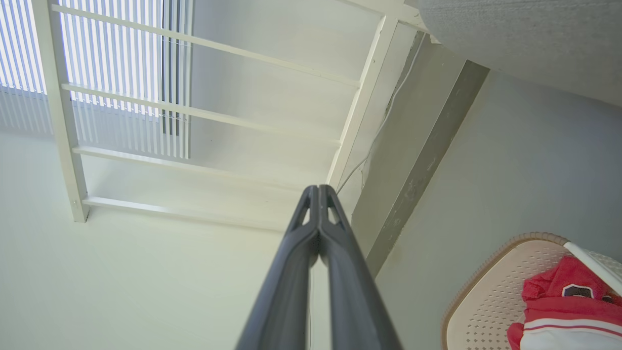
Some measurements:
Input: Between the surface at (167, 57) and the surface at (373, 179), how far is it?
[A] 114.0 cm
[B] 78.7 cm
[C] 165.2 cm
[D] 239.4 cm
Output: [B]
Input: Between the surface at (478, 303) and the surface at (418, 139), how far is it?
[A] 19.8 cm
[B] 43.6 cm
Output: [B]
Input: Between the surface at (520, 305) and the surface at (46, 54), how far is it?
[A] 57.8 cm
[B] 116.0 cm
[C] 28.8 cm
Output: [B]
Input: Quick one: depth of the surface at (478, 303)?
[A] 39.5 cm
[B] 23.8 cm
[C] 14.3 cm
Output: [A]
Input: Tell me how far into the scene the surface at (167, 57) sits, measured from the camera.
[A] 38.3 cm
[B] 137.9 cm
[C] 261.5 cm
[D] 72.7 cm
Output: [D]
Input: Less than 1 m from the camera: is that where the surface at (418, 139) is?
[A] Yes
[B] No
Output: [A]
